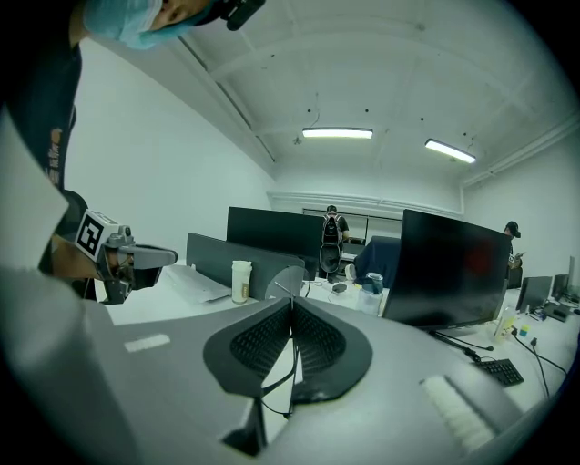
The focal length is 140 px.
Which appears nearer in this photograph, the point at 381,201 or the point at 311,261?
the point at 311,261

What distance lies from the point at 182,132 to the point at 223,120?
0.989 meters

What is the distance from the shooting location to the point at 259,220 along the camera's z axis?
80.7cm

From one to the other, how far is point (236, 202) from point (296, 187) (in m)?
1.810

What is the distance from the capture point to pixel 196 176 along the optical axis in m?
1.709

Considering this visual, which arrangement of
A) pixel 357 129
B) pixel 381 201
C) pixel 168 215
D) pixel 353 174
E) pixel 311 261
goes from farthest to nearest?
1. pixel 353 174
2. pixel 381 201
3. pixel 357 129
4. pixel 168 215
5. pixel 311 261

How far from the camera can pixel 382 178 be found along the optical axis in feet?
9.468

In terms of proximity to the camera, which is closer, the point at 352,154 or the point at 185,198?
the point at 185,198

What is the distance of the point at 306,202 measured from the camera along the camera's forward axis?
141.68 inches

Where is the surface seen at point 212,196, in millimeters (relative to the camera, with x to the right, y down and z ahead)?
(-1273, -587, 2047)

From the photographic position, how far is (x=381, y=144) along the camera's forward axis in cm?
243.0

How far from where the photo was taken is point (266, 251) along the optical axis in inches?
24.92

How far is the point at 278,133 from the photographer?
9.954 ft

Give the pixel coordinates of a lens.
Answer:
[283,277]

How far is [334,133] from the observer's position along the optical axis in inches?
78.36

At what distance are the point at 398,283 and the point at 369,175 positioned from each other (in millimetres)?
3557

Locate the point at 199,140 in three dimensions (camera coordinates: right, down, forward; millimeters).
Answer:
(-1383, -1389, 1642)

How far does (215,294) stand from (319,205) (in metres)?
3.440
